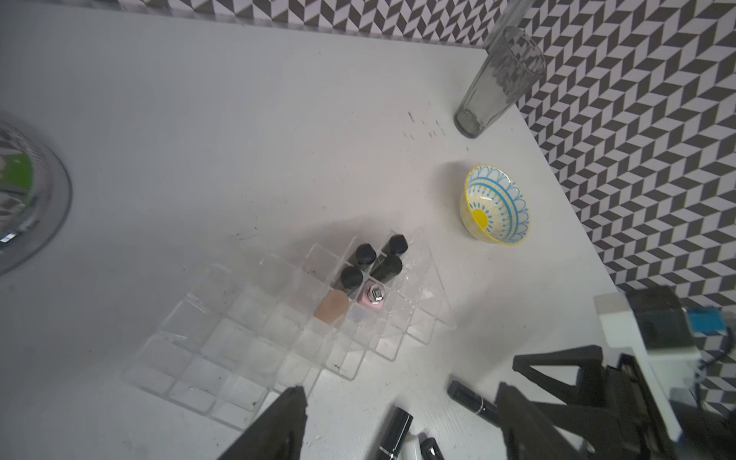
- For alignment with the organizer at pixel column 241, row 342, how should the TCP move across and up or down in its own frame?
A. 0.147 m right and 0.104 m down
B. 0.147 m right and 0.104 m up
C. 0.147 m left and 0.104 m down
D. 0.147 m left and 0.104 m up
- C. 0.147 m left and 0.104 m down
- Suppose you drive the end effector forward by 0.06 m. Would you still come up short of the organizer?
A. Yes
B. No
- A. Yes
